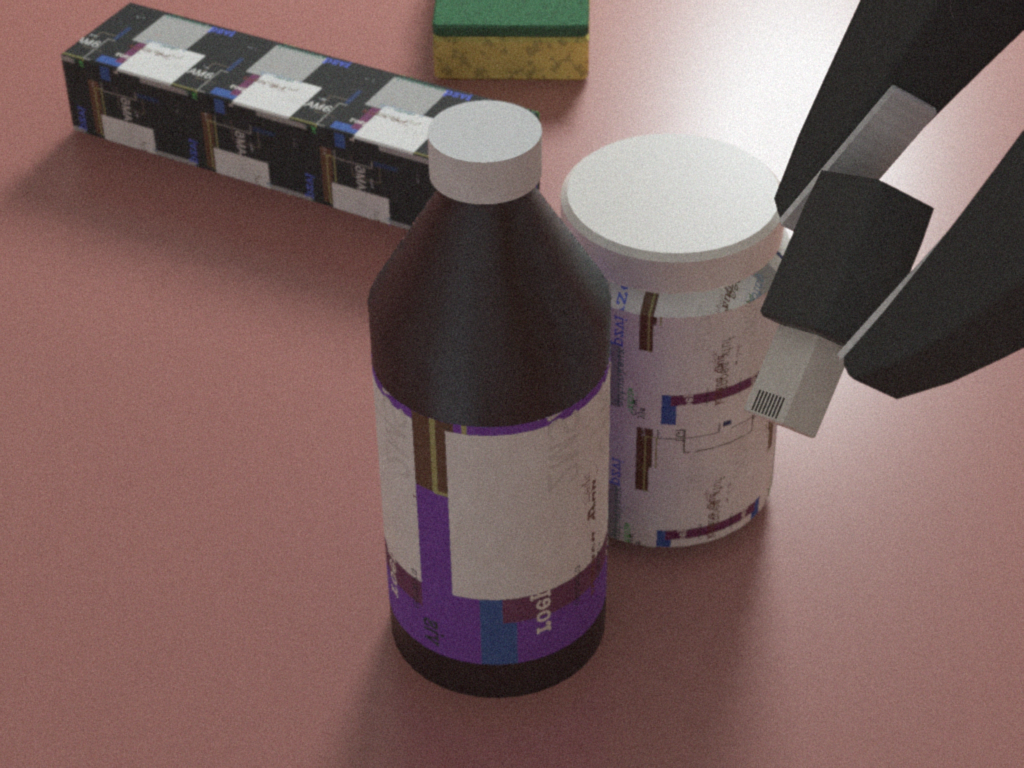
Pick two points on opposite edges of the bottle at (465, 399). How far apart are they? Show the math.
True size ≈ 6.6 cm
Edge pixels: (374, 399), (609, 399)
Apparent size = 609 − 374 = 235 px
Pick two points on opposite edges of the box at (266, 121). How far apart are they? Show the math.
True size ≈ 6.1 cm
Edge pixels: (250, 182), (287, 44)
Apparent size = √((287 − 250)² + (182 − 44)²) = 143 px
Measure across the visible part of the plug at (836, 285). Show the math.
True size ≈ 4.0 cm
Edge pixels: (779, 424), (881, 181)
Apparent size = √((881 − 779)² + (424 − 181)²) = 264 px
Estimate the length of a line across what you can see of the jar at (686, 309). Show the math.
True size ≈ 13.1 cm
Edge pixels: (661, 134), (720, 536)
Apparent size = √((720 − 661)² + (536 − 134)²) = 406 px
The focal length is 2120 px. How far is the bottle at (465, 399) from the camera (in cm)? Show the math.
Distance = focal length × true size / apparent size = 2120 × 6.6 / 235 = 59.5 cm
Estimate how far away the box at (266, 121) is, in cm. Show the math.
Distance = focal length × true size / apparent size = 2120 × 6.1 / 143 = 90.4 cm
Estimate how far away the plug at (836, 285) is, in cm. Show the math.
Distance = focal length × true size / apparent size = 2120 × 4.0 / 264 = 32.1 cm
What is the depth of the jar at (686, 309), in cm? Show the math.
Distance = focal length × true size / apparent size = 2120 × 13.1 / 406 = 68.4 cm
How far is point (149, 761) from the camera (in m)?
0.627
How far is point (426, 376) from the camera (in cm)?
57.0
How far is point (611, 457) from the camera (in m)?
0.668
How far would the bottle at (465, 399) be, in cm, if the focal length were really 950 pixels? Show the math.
Distance = focal length × true size / apparent size = 950 × 6.6 / 235 = 26.7 cm
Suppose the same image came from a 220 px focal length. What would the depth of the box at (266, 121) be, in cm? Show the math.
Distance = focal length × true size / apparent size = 220 × 6.1 / 143 = 9.4 cm
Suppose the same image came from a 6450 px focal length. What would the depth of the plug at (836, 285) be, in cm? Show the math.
Distance = focal length × true size / apparent size = 6450 × 4.0 / 264 = 97.7 cm
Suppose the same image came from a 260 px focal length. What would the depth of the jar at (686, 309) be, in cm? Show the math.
Distance = focal length × true size / apparent size = 260 × 13.1 / 406 = 8.4 cm
